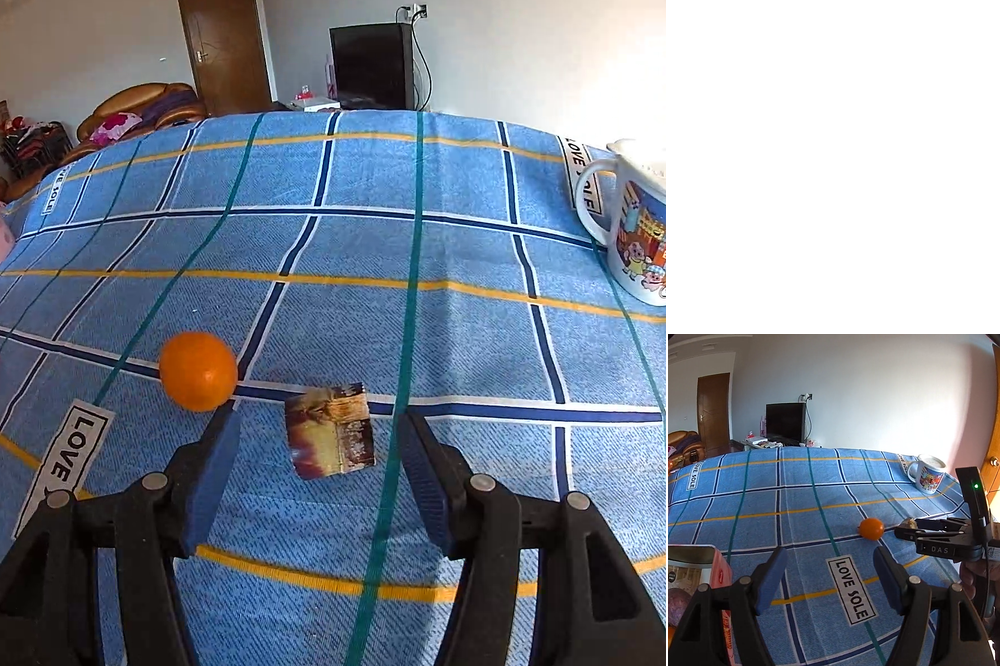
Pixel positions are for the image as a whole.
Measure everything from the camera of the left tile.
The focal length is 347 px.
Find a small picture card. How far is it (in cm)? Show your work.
Position in the image: (330, 430)
Endpoints: (287, 438), (371, 423)
Size in the image = sqrt((371 - 287)**2 + (438 - 423)**2) = 85 px
Real size ~ 2.9 cm
Depth = focal length * real size / size in the image = 347 * 2.9 / 85 = 11.8 cm
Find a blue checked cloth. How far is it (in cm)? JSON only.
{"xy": [469, 331], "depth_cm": 16.6}
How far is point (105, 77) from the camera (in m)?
2.620
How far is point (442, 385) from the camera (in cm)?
14.6
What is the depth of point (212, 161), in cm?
29.7
